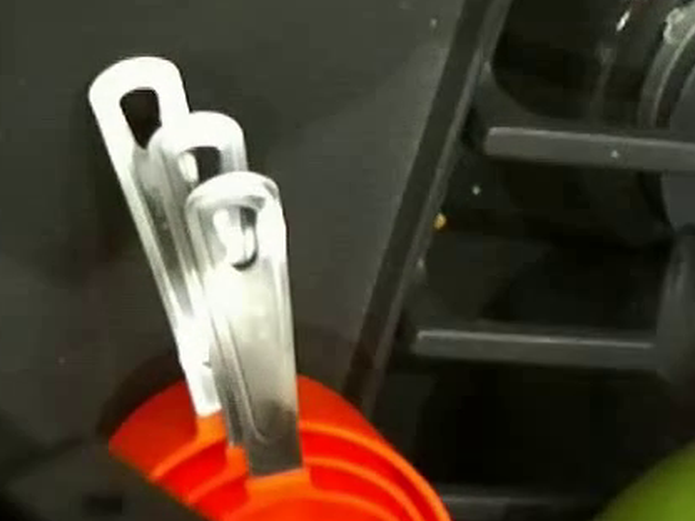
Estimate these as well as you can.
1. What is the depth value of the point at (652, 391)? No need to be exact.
47 cm
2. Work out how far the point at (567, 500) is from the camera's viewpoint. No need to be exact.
38 cm
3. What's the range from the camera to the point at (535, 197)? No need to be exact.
40 cm
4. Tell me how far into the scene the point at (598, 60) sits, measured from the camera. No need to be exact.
37 cm
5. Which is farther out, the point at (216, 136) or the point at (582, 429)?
the point at (582, 429)
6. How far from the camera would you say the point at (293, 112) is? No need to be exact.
29 cm
